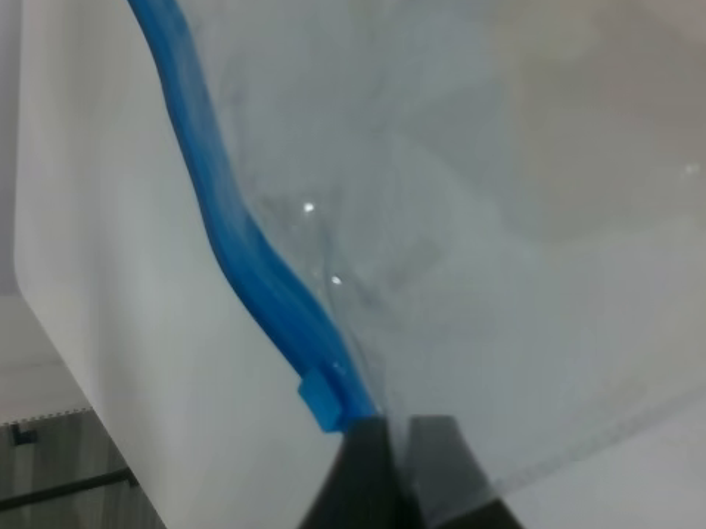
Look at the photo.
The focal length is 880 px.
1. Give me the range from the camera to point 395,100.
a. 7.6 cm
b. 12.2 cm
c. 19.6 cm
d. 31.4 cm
d
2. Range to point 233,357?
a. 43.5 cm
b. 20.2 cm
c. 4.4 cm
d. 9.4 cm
a
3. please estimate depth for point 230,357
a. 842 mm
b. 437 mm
b
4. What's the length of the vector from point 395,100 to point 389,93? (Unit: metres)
0.004 m
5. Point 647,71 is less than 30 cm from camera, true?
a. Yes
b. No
a
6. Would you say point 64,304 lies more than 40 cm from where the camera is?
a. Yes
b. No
a
